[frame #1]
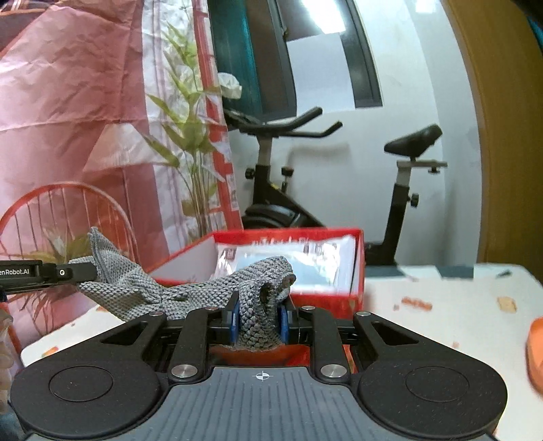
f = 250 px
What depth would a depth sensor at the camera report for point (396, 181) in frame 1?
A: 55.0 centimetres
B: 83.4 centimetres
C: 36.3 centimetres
B
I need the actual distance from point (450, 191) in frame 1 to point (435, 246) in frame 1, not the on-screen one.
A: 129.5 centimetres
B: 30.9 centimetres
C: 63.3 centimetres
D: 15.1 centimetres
B
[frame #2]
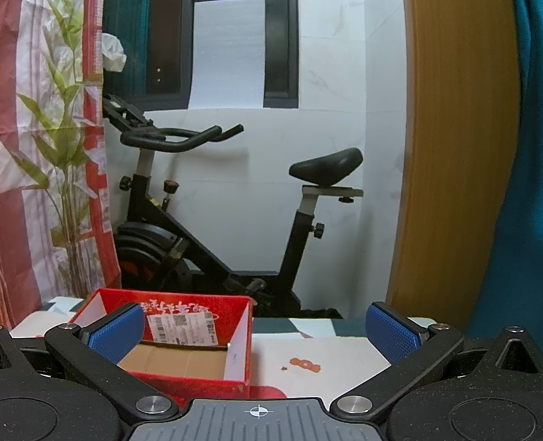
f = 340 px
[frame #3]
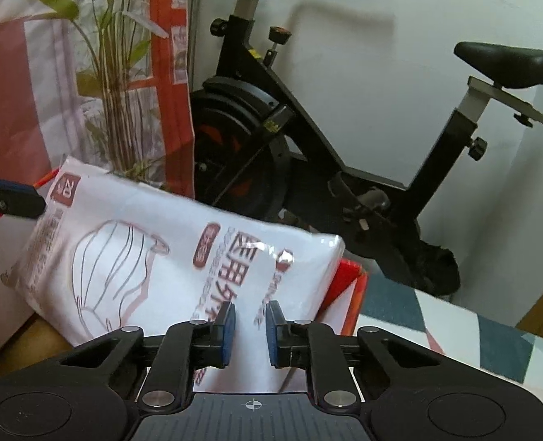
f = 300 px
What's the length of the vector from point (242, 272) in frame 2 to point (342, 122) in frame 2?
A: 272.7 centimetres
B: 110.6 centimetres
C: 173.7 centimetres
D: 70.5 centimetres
D
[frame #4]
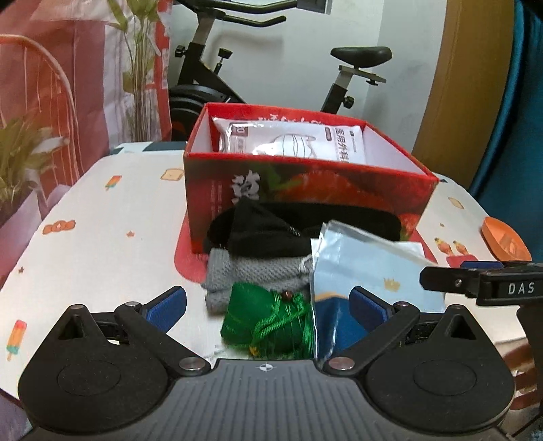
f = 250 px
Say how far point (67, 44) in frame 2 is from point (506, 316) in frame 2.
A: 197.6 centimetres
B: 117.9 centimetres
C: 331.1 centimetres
B
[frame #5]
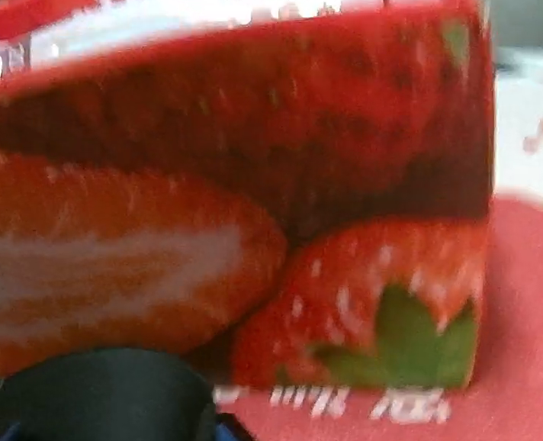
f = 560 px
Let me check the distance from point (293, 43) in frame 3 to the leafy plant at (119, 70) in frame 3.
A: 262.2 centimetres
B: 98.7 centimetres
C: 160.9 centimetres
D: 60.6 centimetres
D
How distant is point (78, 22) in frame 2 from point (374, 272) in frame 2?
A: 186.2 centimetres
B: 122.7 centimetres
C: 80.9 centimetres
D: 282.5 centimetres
B
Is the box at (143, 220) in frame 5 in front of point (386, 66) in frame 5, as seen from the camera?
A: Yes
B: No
B
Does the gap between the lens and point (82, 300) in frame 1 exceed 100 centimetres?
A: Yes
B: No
B
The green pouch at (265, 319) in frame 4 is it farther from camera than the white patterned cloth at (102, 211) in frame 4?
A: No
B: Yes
A
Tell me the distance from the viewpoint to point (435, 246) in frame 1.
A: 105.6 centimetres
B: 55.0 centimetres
A
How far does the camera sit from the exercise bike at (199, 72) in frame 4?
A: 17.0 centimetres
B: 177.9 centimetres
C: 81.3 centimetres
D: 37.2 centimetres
C
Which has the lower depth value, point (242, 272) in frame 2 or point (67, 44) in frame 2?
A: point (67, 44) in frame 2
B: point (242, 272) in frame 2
A
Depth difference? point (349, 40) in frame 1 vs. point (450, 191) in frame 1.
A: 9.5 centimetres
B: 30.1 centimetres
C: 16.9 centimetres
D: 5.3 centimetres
C
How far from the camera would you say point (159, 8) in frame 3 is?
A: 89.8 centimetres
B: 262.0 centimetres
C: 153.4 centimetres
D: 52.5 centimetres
D
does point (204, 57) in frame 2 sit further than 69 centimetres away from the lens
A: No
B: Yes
B
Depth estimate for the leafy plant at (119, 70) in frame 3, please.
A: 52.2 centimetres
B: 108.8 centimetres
A
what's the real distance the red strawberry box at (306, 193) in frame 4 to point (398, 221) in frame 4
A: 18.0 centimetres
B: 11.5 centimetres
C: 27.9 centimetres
B
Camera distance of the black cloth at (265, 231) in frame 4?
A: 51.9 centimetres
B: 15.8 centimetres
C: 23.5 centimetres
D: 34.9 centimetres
C
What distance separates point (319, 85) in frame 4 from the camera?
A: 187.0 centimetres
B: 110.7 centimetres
B
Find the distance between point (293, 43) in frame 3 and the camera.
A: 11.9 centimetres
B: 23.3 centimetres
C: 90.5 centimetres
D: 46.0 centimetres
C
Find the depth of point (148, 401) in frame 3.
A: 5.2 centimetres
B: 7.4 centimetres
A
